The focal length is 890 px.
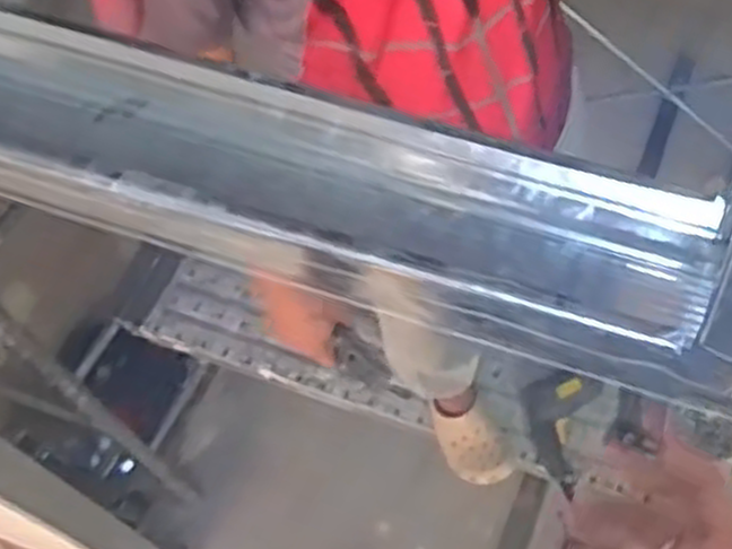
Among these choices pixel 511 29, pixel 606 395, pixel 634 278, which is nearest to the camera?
pixel 634 278

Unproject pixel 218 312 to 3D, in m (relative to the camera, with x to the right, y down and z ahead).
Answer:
(-0.273, 0.070, 1.821)

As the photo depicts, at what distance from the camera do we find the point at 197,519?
91.51 inches

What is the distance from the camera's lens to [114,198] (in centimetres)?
37.3

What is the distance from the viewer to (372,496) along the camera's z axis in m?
2.298

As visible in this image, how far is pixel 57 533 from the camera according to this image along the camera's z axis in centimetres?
203.2

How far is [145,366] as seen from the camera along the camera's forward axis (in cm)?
255.3

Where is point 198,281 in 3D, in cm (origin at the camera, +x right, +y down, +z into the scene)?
(-31.6, 1.1, 185.0)

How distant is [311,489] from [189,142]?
1.966 m

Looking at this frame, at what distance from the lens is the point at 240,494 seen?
2.299m

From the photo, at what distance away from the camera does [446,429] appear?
1.578 meters

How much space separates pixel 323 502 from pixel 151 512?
0.419m

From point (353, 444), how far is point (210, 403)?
17.42 inches

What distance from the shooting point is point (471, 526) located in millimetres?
2246

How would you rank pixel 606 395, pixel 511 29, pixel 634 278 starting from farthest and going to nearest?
pixel 606 395 > pixel 511 29 > pixel 634 278

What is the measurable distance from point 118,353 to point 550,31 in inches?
75.64

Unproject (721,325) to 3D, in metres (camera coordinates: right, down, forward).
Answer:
(0.115, 0.017, 0.275)

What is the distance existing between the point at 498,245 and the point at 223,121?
0.468 feet

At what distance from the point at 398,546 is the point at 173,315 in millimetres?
885

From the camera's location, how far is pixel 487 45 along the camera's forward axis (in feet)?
2.590

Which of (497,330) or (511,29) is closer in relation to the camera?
(497,330)

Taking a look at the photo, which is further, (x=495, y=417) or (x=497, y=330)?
(x=495, y=417)
